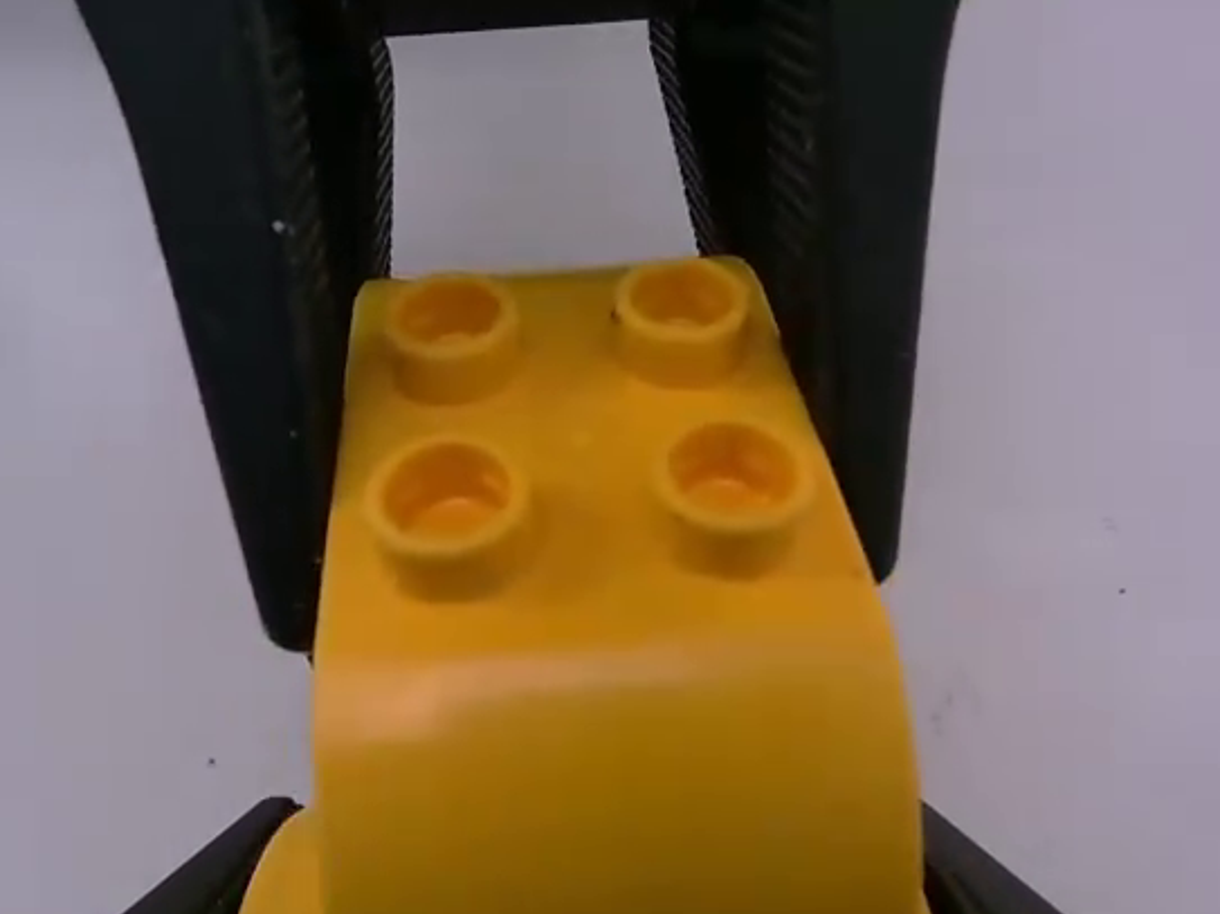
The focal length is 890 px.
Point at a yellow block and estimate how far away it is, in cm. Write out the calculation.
Pixel: (616, 798)
Edge pixels: (316, 672), (884, 621)
Apparent span = √((884 − 316)² + (672 − 621)²) = 570 px
Real span ≈ 3.1 cm
Depth = focal length × real span / apparent span = 890 × 3.1 / 570 = 4.8 cm
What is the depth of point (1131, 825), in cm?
10.3
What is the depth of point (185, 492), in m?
0.136
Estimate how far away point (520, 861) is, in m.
0.046
